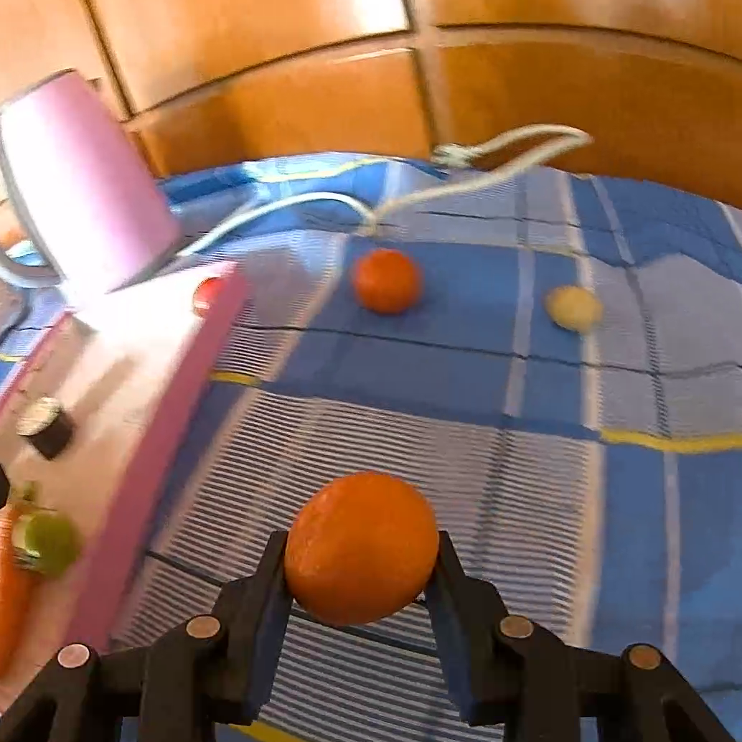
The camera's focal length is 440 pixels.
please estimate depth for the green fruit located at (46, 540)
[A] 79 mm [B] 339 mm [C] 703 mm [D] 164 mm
[D]
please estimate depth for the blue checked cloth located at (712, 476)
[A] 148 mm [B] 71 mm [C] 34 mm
[A]
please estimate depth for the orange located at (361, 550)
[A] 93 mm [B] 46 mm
[A]
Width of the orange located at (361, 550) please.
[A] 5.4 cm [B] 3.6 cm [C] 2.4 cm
[B]
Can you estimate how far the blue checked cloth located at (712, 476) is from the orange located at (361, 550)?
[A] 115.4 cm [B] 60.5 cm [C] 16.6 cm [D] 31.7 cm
[C]
